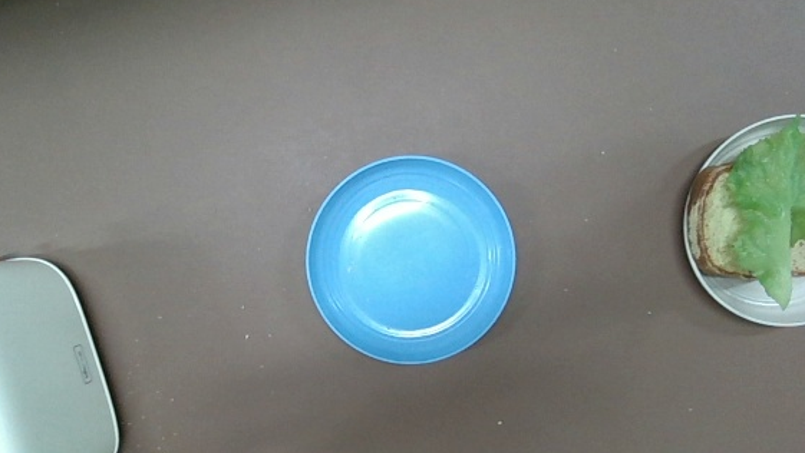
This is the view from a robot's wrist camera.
width of the blue plate @ (411,258) (cm): 20.1
Euclidean the toaster @ (16,399)–the blue plate @ (411,258) (cm): 35.3
distance camera to the blue plate @ (411,258) (cm): 54.2
the toaster @ (16,399) depth (from camera) (cm): 42.5
